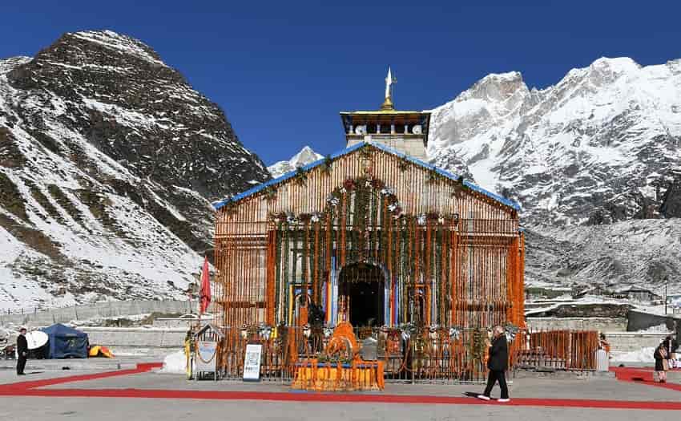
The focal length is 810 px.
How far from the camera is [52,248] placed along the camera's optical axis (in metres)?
75.6

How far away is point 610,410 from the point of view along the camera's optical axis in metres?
14.8

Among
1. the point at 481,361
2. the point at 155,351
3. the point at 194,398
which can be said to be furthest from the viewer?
the point at 155,351

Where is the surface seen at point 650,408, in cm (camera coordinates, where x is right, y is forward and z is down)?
(582, 1527, 371)

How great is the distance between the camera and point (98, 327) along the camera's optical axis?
41219 millimetres

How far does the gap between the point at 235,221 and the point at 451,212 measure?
7.26 m

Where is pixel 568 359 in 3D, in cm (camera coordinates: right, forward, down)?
(683, 2442, 447)

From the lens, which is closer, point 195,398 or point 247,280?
point 195,398

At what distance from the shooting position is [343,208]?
27.0 meters

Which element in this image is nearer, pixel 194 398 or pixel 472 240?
pixel 194 398

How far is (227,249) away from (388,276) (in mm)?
5397

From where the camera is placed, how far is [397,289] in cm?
2702

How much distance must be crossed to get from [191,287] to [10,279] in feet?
54.0

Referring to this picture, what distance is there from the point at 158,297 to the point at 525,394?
194 feet

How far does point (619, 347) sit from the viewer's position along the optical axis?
38.0 m

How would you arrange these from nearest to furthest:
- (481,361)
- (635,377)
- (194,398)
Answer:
(194,398) → (481,361) → (635,377)

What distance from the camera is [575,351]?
24.2 metres

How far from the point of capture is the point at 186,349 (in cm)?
2159

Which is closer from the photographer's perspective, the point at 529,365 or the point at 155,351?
the point at 529,365

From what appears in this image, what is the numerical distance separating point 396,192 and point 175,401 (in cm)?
1378

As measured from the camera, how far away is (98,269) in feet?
246

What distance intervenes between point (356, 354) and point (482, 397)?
3156mm

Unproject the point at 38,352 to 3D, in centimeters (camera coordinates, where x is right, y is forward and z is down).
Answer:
(-1240, 3350, 583)
